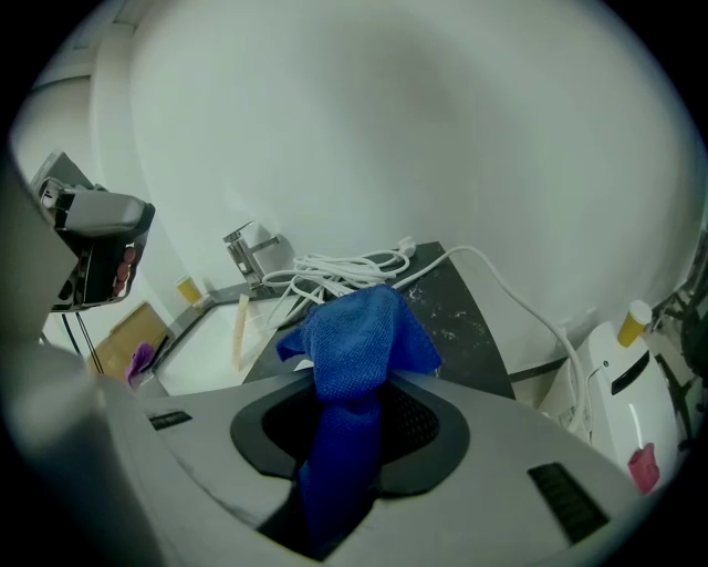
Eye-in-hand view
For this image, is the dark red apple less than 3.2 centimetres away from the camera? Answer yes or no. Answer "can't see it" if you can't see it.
can't see it
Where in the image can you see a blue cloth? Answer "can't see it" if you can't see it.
x=361, y=339
